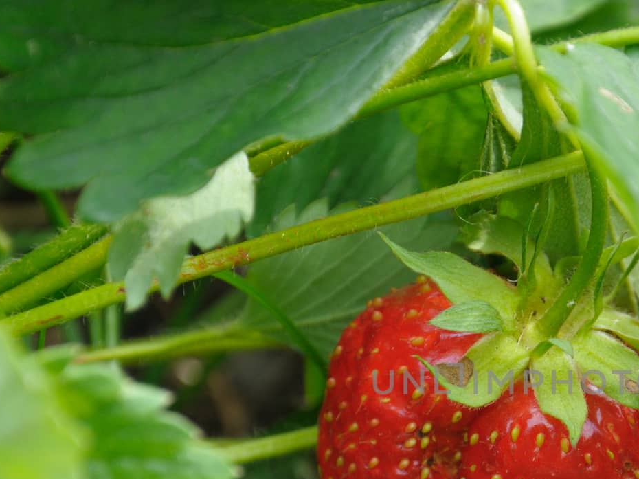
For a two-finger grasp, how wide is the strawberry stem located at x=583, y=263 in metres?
roughly 0.002 metres

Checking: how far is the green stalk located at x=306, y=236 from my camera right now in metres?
roughly 0.175 metres

